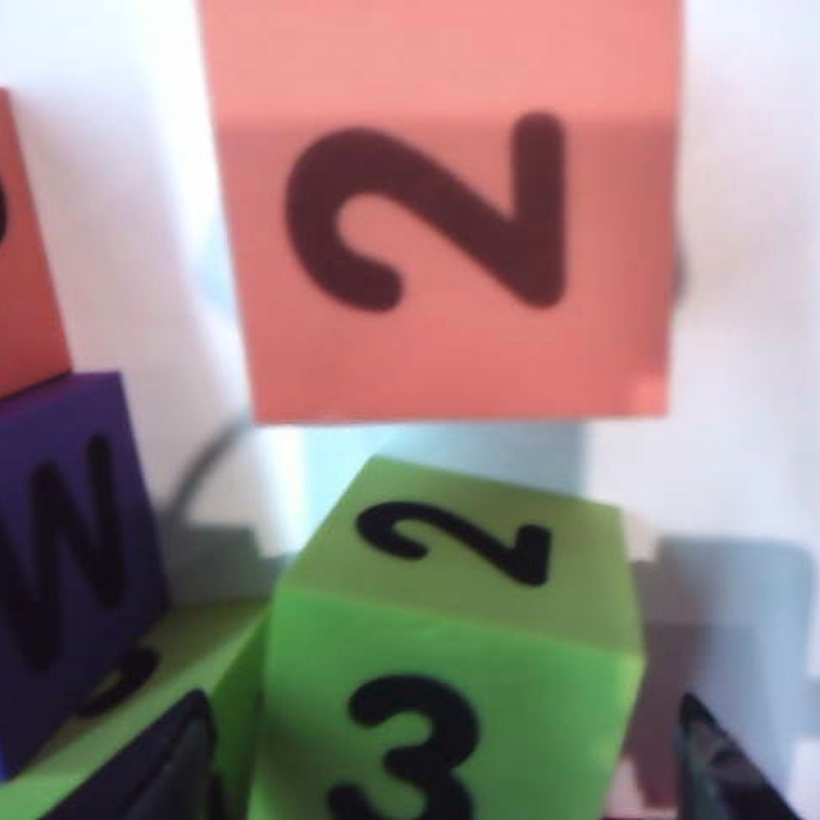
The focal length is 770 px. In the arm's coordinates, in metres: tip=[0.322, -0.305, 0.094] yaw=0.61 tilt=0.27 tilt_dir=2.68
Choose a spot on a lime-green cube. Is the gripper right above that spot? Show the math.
Lime-green cube: pixel (450, 656)
Where the gripper would land: (454, 681)
Offset right in the image ≈ -0.001 m
Offset up in the image ≈ 0.003 m
Image right, in the arm's axes = (cos(yaw), sin(yaw)) = (cos(0.61), sin(0.61)) = (0.820, 0.573)
Image up, in the arm's axes = (-sin(yaw), cos(yaw)) = (-0.573, 0.820)
Move = offset right · image right + offset up · image up = -0.001 · (0.820, 0.573) + 0.003 · (-0.573, 0.820) = (-0.003, 0.002) m
New position = tip + move = (0.322, -0.305) + (-0.003, 0.002) = (0.319, -0.303) m
Distance to move = √((-0.003)² + 0.002²) = 0.004 m
Lined up (within 0.02 m)? 0.004 < 0.02, so yes
